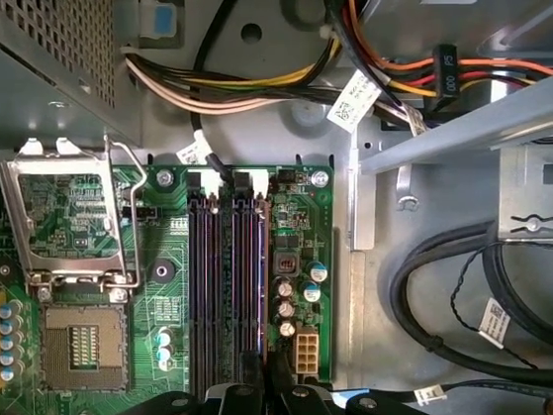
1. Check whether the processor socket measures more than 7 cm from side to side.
nope
